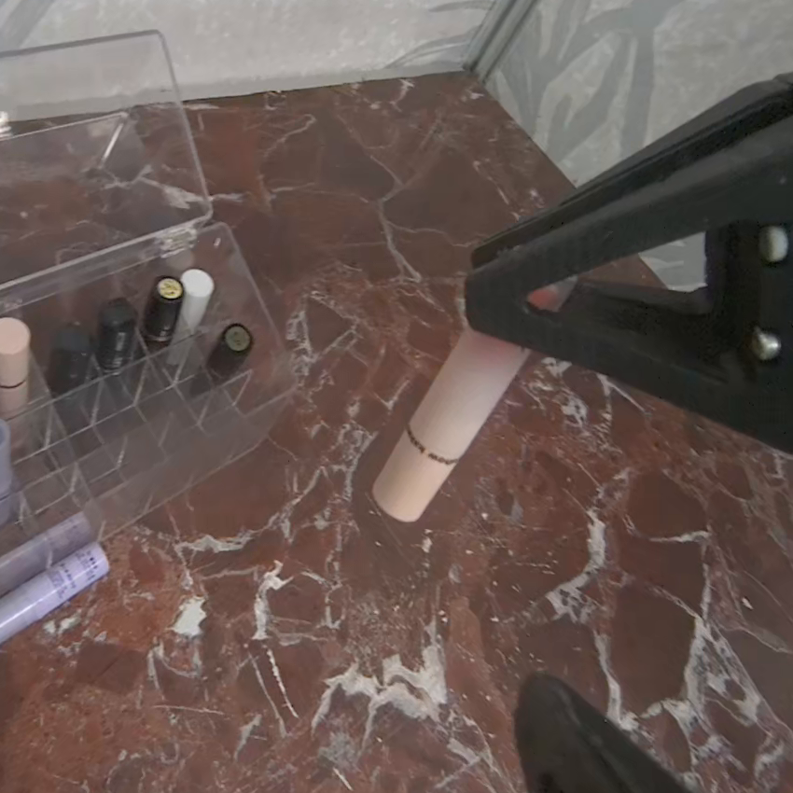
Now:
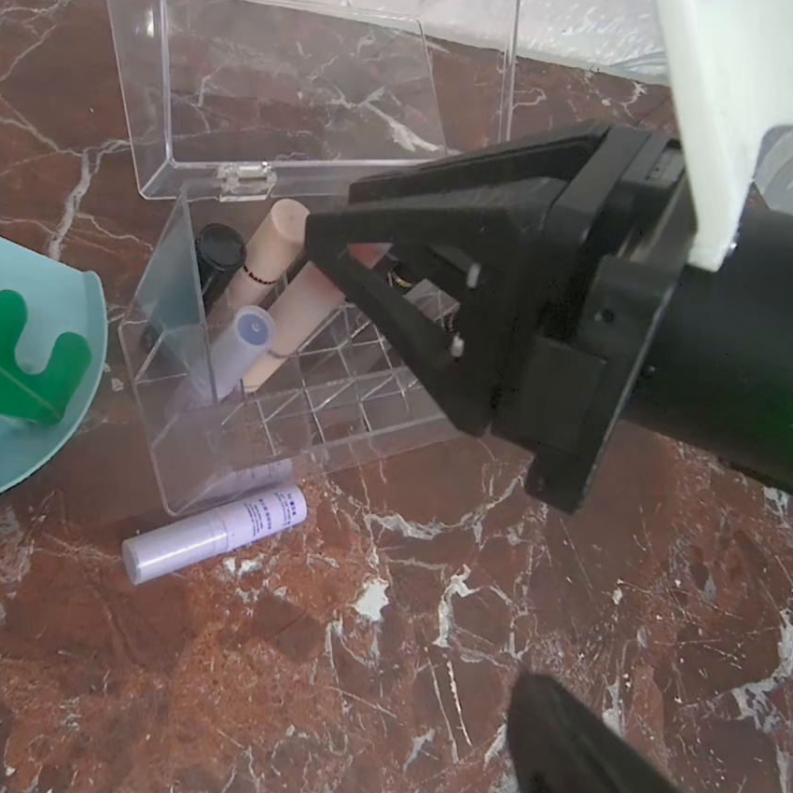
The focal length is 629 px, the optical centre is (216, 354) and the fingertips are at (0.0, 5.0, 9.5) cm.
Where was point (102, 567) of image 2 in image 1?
out of view
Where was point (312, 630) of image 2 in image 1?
[134, 661]
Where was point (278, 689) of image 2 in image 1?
[107, 722]
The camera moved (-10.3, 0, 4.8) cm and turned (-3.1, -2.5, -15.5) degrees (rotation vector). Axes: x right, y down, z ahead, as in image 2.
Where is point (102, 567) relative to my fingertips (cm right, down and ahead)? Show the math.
In image 1: out of view, so can't triangulate
Estimated depth ≈ 25.1 cm
Right of the camera ≈ -4.6 cm
Down from the camera ≈ 8.0 cm
From the fingertips = (right, down, depth) - fingertips = (-4.6, 8.0, 25.1) - (0.0, 5.0, 9.5) = (-4.6, 3.0, 15.6) cm
Between the fingers? no
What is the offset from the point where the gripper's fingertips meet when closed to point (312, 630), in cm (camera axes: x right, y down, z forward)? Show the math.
In image 1: (134, 661)
Lens distortion: small
Without the rotation = (134, 661) rotated by (3.1, 2.5, 15.5) degrees = (91, 590)
Disparity in x = 91 - 312 = -221 px
Pixels from centre = 91 - 216 = -125 px
Depth = (focal length × move right - pixels from centre × move ahead) / disparity = (629 × (-10.3) - (-125) × 4.8) / (-221) = (-6478.7 - (-600)) / (-221) = -5878.7 / (-221) = 26.6 cm
Right of the camera ≈ 4.1 cm
Down from the camera ≈ 10.9 cm
From the fingertips = (right, down, depth) - fingertips = (4.1, 10.9, 26.6) - (0.0, 5.0, 9.5) = (4.1, 5.9, 17.1) cm
Between the fingers? no
